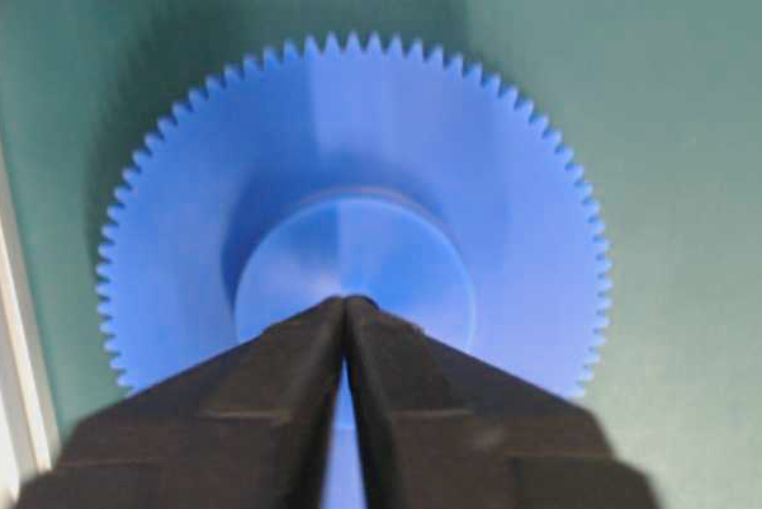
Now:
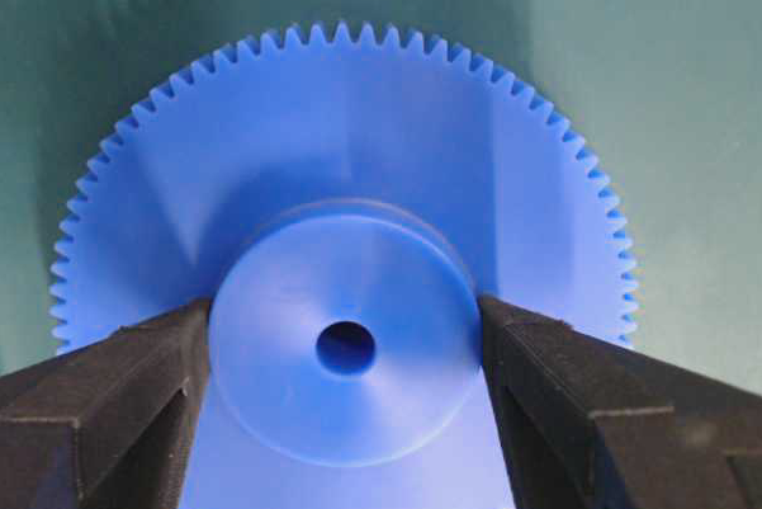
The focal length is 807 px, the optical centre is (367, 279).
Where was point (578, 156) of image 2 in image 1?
[556, 151]
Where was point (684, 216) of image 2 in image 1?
[650, 206]
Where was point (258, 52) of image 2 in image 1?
[281, 61]
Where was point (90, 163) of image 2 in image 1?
[136, 149]
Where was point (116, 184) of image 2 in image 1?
[157, 167]
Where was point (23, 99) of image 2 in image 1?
[75, 100]
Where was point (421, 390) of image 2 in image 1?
hidden
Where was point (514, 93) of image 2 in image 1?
[500, 95]
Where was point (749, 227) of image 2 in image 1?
[709, 216]
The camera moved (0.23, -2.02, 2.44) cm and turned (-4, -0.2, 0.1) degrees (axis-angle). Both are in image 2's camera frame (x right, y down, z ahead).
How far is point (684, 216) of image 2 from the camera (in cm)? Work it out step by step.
Same point in image 1: (650, 206)
Lens distortion: small
With the camera's turn undone = (650, 206) rotated by (4, 0.2, -0.1) degrees = (656, 148)
Disparity in y = 148 - 216 = -68 px
Pixels from centre = 148 - 279 = -131 px
Depth = (focal length × move down - pixels from centre × move ahead) / disparity = (807 × (-2.02) - (-131) × 2.44) / (-68) = (-1630.14 - (-319.64)) / (-68) = -1310.5 / (-68) = 19.3 cm
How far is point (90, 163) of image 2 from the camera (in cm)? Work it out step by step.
Same point in image 1: (136, 149)
Lens distortion: small
With the camera's turn undone = (136, 149) rotated by (4, 0.2, -0.1) degrees = (136, 91)
Disparity in y = 91 - 163 = -72 px
Pixels from centre = 91 - 279 = -188 px
Depth = (focal length × move down - pixels from centre × move ahead) / disparity = (807 × (-2.02) - (-188) × 2.44) / (-72) = (-1630.14 - (-458.72)) / (-72) = -1171.42 / (-72) = 16.3 cm
